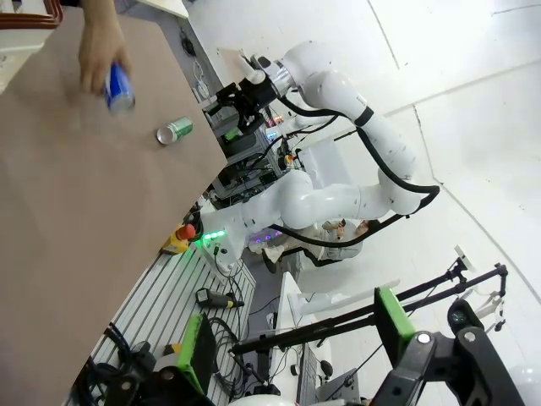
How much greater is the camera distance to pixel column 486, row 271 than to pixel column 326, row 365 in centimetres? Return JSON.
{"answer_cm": 103}

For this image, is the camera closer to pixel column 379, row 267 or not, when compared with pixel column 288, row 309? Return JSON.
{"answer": false}

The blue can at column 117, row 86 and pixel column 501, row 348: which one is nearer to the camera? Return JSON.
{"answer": "blue can at column 117, row 86"}

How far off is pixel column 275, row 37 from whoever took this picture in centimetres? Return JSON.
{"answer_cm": 385}

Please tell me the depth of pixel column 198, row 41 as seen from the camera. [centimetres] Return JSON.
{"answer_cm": 405}

